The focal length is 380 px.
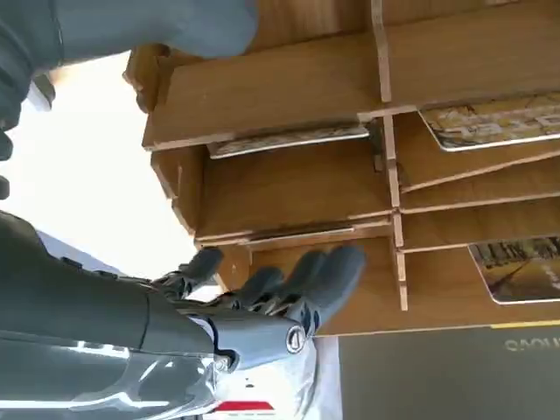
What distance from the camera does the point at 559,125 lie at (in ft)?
0.39

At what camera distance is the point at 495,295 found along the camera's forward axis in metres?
0.16

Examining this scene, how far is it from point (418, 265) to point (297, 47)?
0.492 ft

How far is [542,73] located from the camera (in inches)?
5.64

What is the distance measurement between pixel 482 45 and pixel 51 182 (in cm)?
33.8

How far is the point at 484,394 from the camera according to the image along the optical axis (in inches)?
12.56

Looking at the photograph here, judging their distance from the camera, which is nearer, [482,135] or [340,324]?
[482,135]

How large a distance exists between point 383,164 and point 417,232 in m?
0.04

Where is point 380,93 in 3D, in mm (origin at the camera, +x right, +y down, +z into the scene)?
(40, -47, 155)

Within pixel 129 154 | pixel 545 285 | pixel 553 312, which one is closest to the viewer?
pixel 545 285

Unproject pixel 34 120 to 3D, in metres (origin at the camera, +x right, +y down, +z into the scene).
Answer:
(-0.175, -0.064, 0.262)

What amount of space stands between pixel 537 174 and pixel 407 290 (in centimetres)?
9.7

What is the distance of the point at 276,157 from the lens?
0.22m

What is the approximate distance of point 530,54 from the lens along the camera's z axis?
0.15 m

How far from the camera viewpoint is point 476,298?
22.3 cm

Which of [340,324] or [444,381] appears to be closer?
[340,324]

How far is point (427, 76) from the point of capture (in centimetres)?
15.4

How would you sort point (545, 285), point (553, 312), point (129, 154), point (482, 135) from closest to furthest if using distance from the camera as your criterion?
point (482, 135)
point (545, 285)
point (553, 312)
point (129, 154)

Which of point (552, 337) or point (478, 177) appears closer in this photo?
point (478, 177)

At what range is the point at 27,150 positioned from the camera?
0.29 metres

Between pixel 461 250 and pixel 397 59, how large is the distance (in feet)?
0.44

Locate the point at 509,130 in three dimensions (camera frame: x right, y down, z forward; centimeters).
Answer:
(7.2, -2.5, 12.2)
